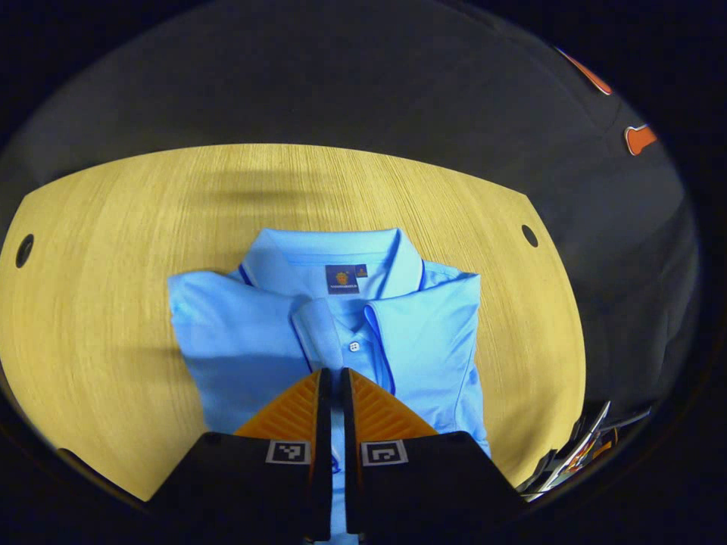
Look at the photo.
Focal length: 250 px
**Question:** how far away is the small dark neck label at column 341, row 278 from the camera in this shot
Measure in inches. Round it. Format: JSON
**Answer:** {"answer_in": 8}

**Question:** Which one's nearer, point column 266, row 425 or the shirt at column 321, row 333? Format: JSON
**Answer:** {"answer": "point column 266, row 425"}

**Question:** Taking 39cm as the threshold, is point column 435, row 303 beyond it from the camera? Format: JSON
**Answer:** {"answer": false}

